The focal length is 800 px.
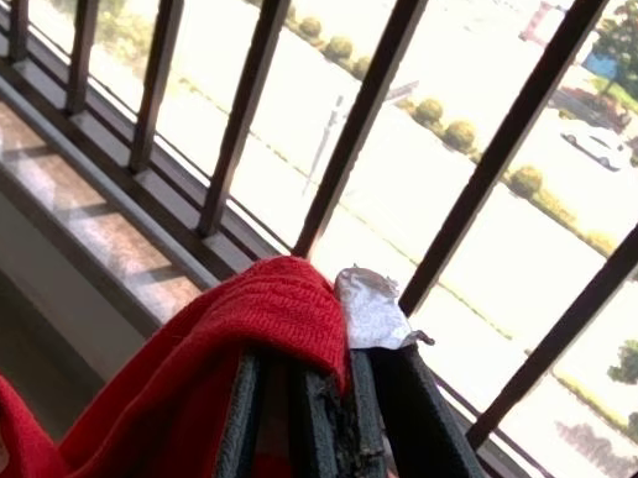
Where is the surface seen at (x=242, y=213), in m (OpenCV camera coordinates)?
(-0.095, -0.030, 0.989)

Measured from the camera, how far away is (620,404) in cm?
71.3

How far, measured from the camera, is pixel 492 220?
74.0 cm

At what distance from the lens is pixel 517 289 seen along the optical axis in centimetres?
74.5

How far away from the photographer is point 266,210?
3.141 ft

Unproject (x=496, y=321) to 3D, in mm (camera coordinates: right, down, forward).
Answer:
(168, 80, 776)

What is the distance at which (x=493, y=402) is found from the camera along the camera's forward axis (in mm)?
799

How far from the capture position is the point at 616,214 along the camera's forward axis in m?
0.665

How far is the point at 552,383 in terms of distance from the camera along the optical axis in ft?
2.474

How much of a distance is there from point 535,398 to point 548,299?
104mm

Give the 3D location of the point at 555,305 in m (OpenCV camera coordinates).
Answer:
(0.210, 0.061, 0.731)

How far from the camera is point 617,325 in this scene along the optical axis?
0.695 meters

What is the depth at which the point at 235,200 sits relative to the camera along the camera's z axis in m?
0.989
